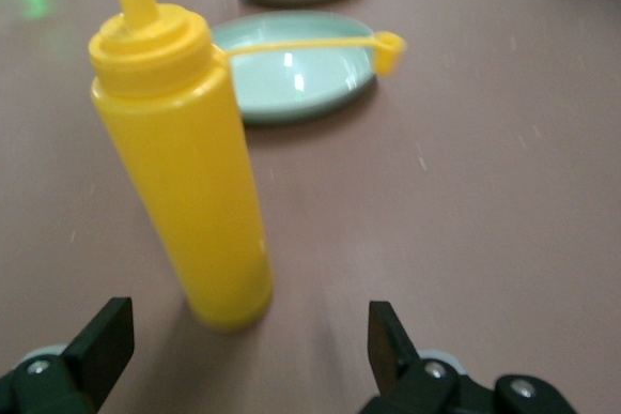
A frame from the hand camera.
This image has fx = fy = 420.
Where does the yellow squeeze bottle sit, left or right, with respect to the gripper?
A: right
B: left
B
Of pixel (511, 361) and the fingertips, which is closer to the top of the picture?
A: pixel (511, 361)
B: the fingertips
B
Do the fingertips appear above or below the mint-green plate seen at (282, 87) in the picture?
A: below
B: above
A
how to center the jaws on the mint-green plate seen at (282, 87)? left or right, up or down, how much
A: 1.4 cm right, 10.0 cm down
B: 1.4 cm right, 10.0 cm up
B
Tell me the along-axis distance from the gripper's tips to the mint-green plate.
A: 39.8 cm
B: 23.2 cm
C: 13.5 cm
B
